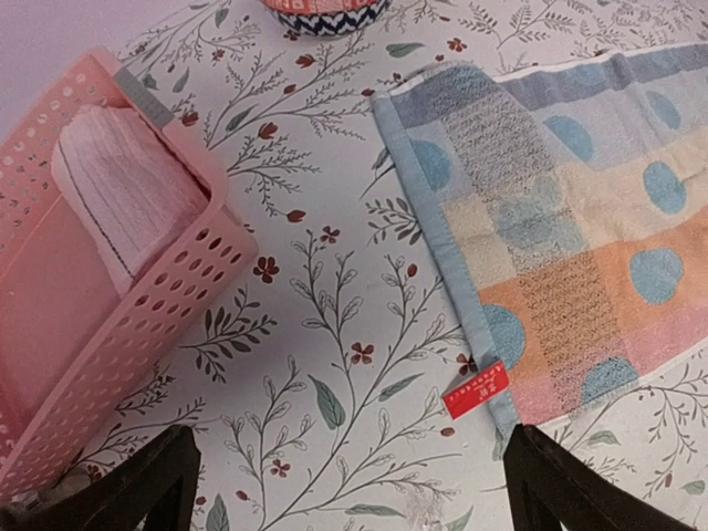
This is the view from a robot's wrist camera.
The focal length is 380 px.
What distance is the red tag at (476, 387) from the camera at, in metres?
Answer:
0.196
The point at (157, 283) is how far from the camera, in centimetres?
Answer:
16.5
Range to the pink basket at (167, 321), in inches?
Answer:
7.7
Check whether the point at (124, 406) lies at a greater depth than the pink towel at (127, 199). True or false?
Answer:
true
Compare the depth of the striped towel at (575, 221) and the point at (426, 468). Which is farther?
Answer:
striped towel at (575, 221)
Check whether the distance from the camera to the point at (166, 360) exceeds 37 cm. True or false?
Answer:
false
